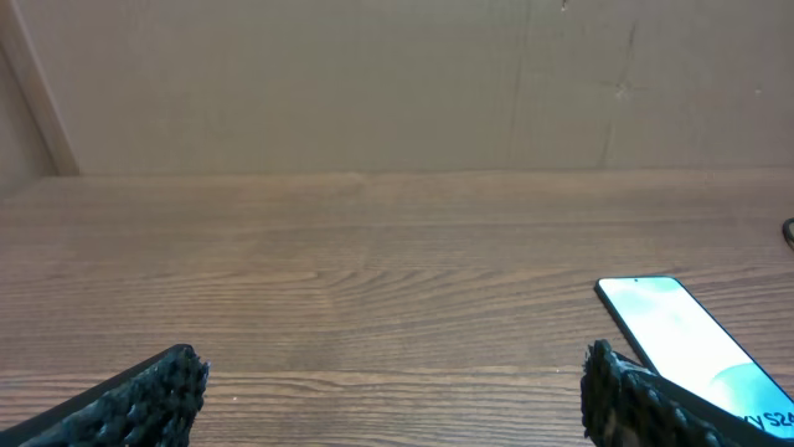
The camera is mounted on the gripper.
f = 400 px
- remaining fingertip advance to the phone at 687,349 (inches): 6.3
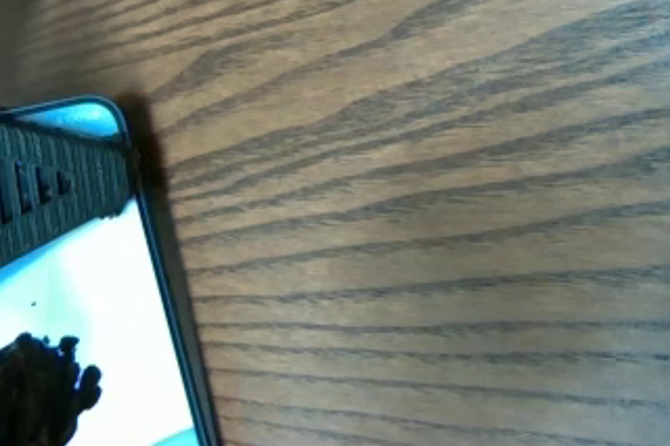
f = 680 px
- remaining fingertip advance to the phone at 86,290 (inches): 4.0
